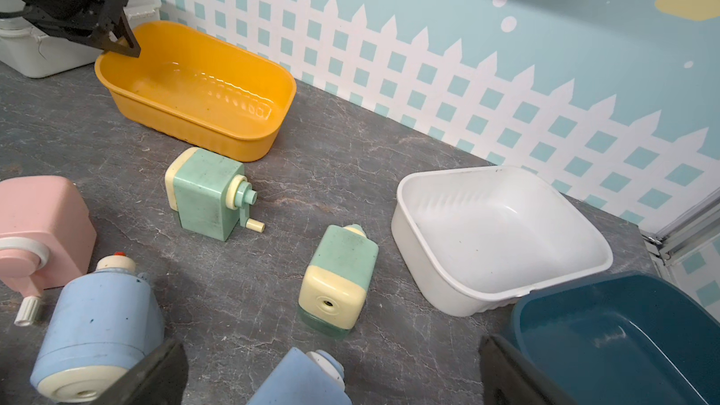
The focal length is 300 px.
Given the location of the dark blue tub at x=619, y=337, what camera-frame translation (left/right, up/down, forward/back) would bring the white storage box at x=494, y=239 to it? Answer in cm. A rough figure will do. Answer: right 11, then down 10, then back 7
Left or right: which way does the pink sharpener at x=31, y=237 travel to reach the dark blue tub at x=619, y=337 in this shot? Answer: right
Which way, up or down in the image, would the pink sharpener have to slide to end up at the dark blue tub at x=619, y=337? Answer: down
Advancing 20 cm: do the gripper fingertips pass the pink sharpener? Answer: yes
